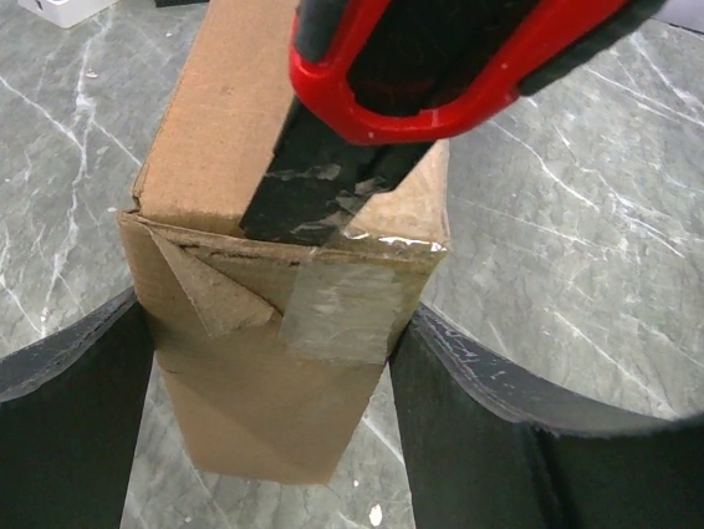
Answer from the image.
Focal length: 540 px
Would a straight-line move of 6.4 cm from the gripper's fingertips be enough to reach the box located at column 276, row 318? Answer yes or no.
yes
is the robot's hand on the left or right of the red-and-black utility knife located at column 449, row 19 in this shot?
left
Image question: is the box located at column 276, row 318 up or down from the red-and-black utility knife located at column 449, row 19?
down
